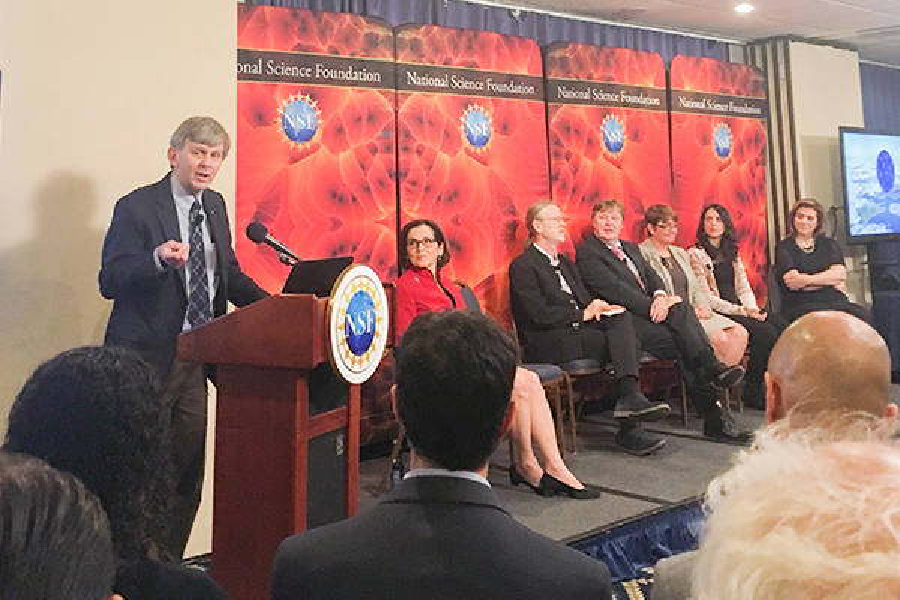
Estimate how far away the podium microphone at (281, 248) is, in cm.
203.9
